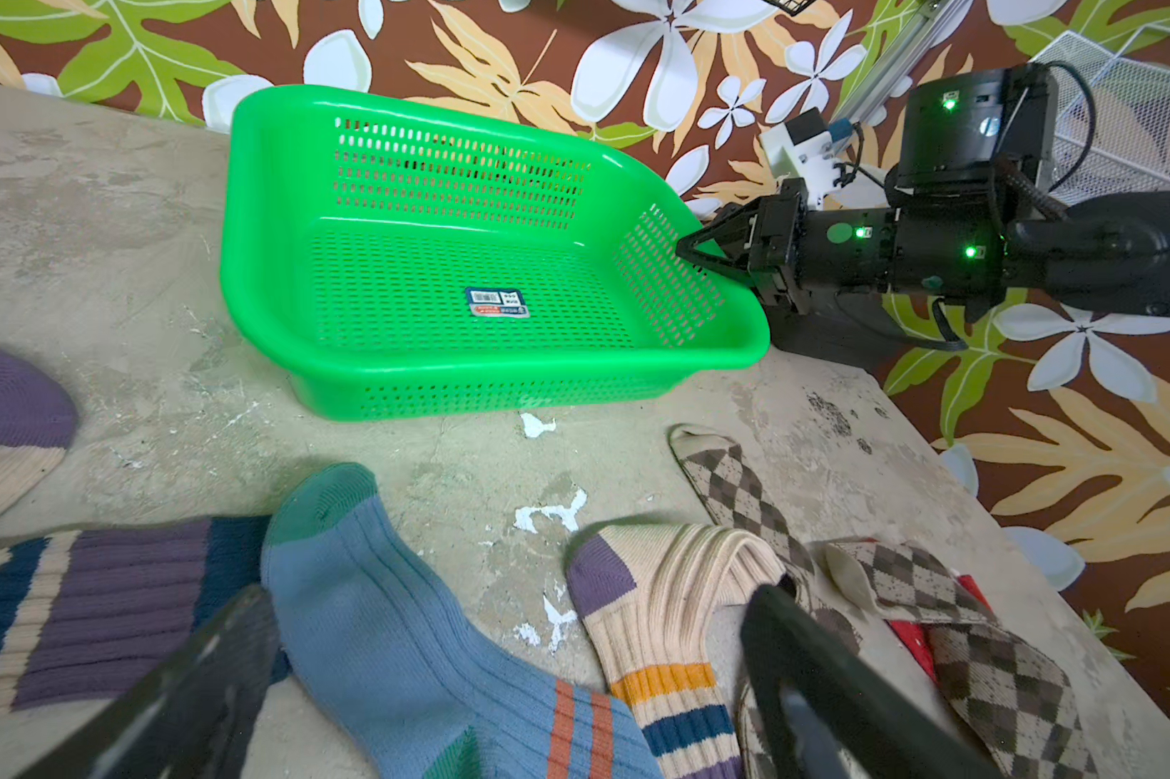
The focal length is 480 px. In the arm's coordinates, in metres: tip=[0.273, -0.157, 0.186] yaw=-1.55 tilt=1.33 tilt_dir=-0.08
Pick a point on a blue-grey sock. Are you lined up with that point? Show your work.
Blue-grey sock: pixel (399, 627)
Where the gripper would land, going straight down: (360, 775)
Gap right in the picture ≈ 0.005 m
Gap up in the picture ≈ 0.050 m
Picture right, in the arm's axes = (cos(yaw), sin(yaw)) = (cos(-1.55), sin(-1.55)) = (0.021, -1.000)
Picture up, in the arm's axes = (-sin(yaw), cos(yaw)) = (1.000, 0.021)
Move = gap right × picture right + gap up × picture up = 0.005 × (0.021, -1.000) + 0.050 × (1.000, 0.021) = (0.050, -0.004) m
Goal = tip + move = (0.273, -0.157) + (0.050, -0.004) = (0.323, -0.161) m
Length of the move = √(0.050² + (-0.004)²) = 0.050 m
Lined up (within 0.02 m)? 0.050 ≥ 0.02, so no
